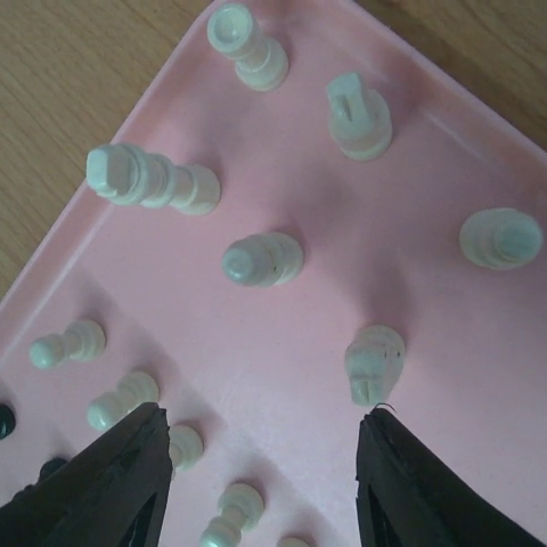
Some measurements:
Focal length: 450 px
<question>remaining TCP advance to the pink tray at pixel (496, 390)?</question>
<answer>35 millimetres</answer>
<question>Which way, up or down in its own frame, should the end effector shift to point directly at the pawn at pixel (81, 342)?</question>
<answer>down</answer>
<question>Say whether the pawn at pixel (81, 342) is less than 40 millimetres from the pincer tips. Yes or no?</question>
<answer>no</answer>
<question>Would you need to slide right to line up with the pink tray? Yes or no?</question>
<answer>yes</answer>
